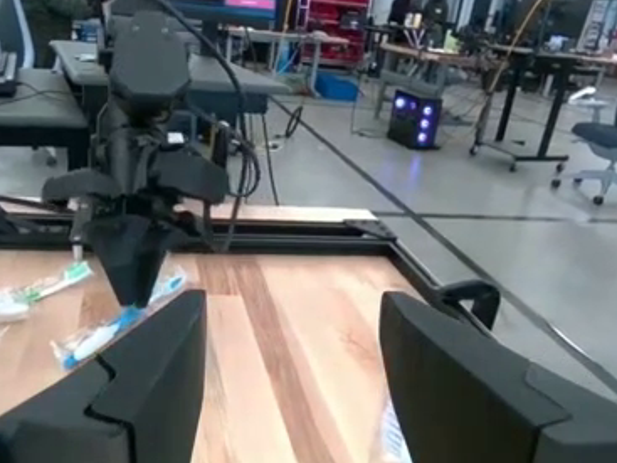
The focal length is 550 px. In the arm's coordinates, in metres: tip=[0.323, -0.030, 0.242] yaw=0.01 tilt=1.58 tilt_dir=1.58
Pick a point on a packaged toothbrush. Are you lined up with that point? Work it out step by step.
Packaged toothbrush: at (71, 351)
Going straight down, the gripper lands: below the picture
Error right in the picture ≈ -0.143 m
Error up in the picture ≈ 0.333 m
Picture right, in the arm's axes = (cos(yaw), sin(yaw)) = (cos(0.01), sin(0.01)) = (1.000, 0.010)
Picture up, in the arm's axes = (-sin(yaw), cos(yaw)) = (-0.010, 1.000)
Move = error right · picture right + error up · picture up = -0.143 · (1.000, 0.010) + 0.333 · (-0.010, 1.000) = (-0.146, 0.332) m
Target = tip + move = (0.323, -0.030) + (-0.146, 0.332) = (0.177, 0.302) m
Distance to move = √((-0.146)² + 0.332²) = 0.363 m
Lined up (within 0.02 m)? 0.363 ≥ 0.02, so no
